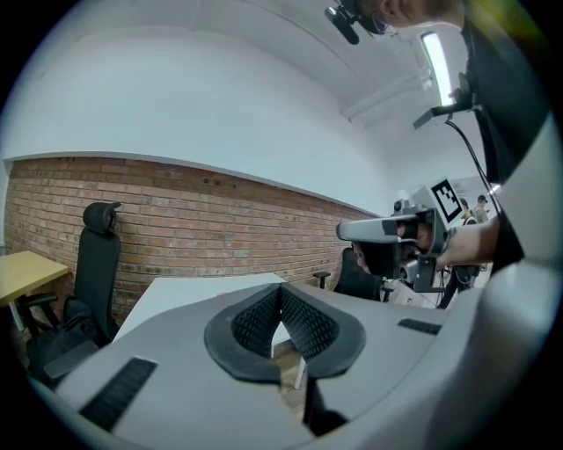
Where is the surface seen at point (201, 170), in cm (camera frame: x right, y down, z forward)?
(-51.6, -33.7, 74.4)

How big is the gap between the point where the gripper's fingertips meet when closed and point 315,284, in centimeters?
135.6

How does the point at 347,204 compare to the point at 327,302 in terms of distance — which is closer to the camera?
the point at 327,302

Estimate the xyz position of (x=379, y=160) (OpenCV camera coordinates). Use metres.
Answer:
(2.095, -1.353, 2.310)

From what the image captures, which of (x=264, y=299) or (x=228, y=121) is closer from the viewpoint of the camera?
(x=264, y=299)

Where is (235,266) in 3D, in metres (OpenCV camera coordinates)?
(-0.316, 0.297, 0.858)

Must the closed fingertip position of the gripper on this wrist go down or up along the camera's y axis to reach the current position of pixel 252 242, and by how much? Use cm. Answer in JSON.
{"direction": "down", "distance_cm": 8.1}

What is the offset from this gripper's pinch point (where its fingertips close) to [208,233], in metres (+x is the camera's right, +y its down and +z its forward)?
(-0.470, 0.009, 0.662)

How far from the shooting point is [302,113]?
3.495ft

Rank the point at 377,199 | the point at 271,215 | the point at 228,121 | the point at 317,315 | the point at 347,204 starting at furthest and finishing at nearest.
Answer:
the point at 377,199 → the point at 347,204 → the point at 271,215 → the point at 228,121 → the point at 317,315

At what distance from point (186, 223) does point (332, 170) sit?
4.426 ft

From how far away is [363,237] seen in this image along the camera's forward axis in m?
0.144

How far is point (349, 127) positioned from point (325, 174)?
1.217 metres

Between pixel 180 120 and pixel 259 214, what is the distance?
2.610 feet

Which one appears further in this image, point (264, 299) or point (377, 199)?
point (377, 199)

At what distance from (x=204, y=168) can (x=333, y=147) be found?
52.31 inches

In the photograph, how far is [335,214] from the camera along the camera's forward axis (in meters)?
1.492

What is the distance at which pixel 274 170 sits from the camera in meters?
0.886

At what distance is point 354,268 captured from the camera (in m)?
1.213

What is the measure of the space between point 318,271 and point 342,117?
6.937 ft

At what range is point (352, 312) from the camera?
0.063 metres

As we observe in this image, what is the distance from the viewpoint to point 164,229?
0.628 metres

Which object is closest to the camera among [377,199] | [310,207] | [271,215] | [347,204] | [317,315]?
[317,315]

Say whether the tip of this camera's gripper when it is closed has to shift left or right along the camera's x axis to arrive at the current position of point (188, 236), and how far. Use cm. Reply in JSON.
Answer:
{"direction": "left", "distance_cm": 56.9}

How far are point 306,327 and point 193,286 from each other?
0.784 metres

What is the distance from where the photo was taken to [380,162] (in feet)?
7.634

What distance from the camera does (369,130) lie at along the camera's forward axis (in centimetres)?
213.2
